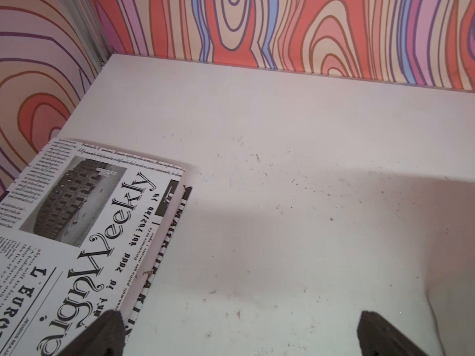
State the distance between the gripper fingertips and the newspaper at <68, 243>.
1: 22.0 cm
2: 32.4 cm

1

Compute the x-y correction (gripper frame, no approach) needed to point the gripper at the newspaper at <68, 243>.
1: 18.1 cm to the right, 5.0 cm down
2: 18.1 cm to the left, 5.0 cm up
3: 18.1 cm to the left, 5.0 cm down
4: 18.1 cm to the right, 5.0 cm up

3

